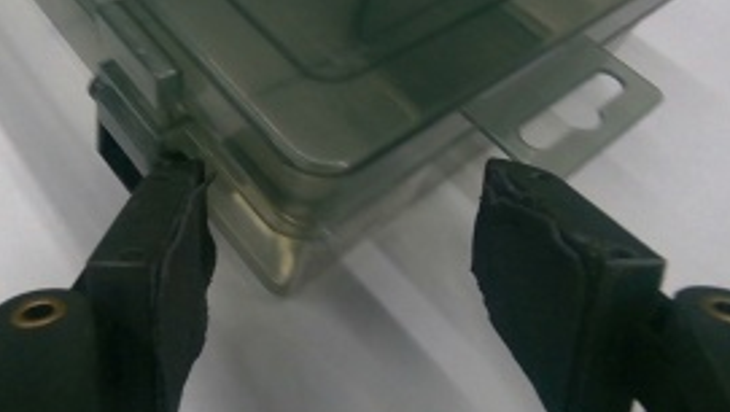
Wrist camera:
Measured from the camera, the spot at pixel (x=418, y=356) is 4.9 inches away.
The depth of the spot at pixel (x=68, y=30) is 5.3 inches.
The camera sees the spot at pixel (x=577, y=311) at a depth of 2.9 inches.
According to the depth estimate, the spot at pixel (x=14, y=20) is 5.7 inches from the camera.
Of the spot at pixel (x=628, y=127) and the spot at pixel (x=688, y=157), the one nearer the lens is the spot at pixel (x=628, y=127).
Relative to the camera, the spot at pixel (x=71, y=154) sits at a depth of 5.0 inches.
